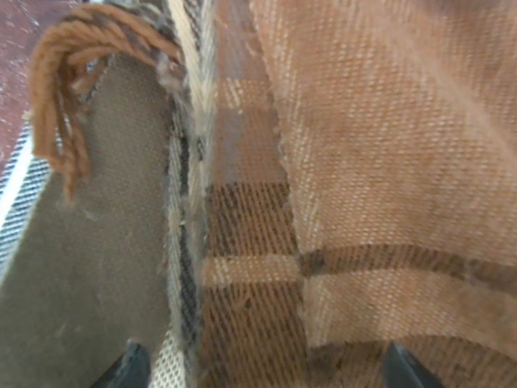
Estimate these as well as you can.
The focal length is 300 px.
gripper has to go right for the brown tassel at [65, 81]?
no
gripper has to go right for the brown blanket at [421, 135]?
yes
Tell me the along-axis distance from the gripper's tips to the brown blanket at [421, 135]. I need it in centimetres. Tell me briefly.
Around 2.7 centimetres to go.
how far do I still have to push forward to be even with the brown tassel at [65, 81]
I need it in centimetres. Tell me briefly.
3.5 centimetres from the fingertips.
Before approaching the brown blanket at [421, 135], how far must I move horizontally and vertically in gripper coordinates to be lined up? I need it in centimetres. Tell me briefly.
Move 4.8 centimetres to the right and 6.1 centimetres up.
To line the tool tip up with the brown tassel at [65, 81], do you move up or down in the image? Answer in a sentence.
It has to go up to point at the brown tassel at [65, 81].
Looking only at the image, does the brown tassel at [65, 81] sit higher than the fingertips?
Yes.
